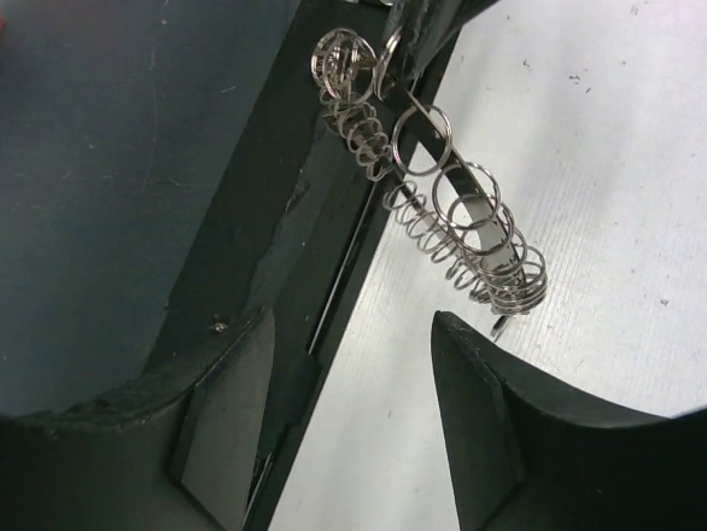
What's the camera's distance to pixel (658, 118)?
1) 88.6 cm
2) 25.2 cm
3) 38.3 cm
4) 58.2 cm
3
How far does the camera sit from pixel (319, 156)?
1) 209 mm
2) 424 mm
2
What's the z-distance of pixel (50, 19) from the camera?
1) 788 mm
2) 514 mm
2
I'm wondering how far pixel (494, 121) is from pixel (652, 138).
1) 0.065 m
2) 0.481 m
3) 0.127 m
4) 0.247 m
3
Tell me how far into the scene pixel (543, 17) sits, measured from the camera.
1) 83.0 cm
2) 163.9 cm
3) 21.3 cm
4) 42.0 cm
4
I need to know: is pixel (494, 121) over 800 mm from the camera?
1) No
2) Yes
1
